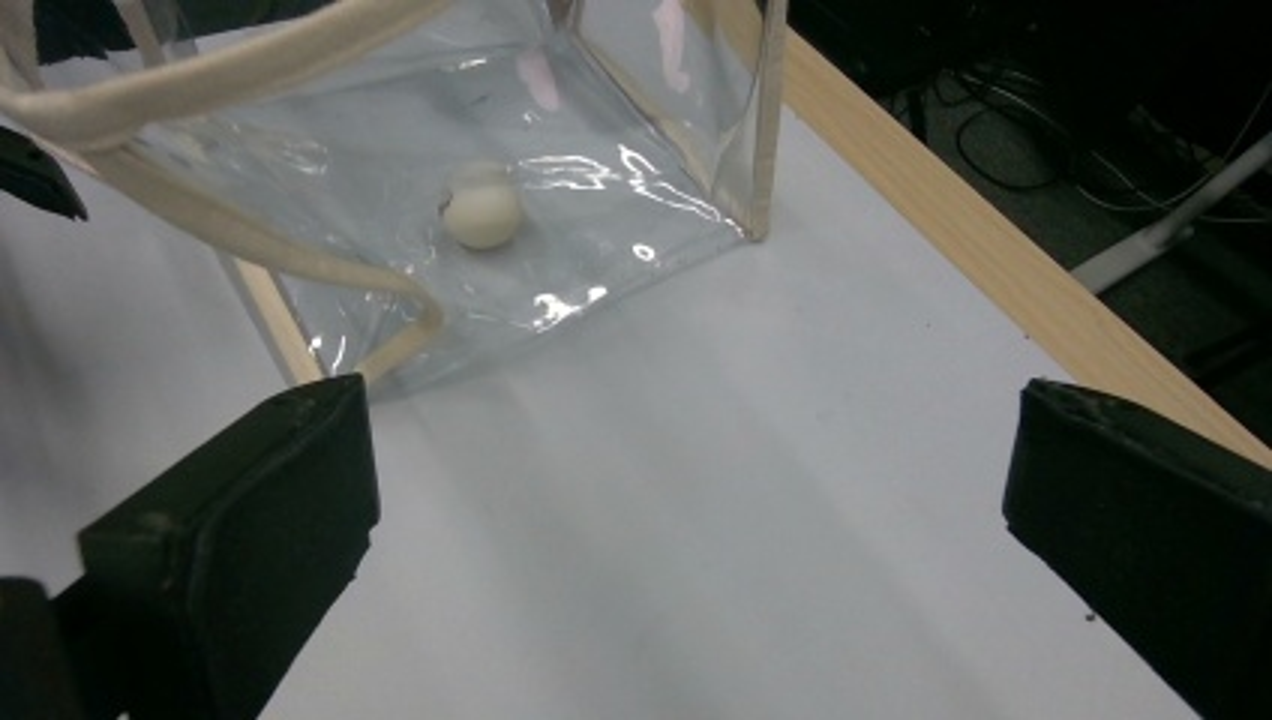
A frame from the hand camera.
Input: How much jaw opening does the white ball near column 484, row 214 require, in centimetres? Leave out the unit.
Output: 4.0
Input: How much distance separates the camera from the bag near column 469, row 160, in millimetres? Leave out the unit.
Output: 365
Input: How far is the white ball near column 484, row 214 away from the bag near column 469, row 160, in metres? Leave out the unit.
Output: 0.052
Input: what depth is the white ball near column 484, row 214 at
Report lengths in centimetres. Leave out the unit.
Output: 33.2
